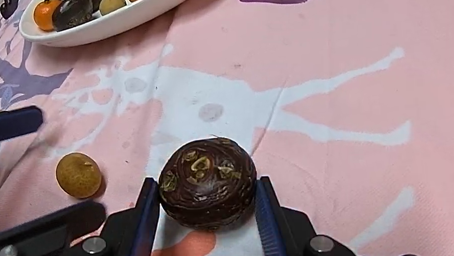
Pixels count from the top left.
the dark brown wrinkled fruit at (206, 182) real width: 1.5 in.
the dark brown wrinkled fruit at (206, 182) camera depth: 4.4 in.
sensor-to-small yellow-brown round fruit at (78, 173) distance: 5.8 in.
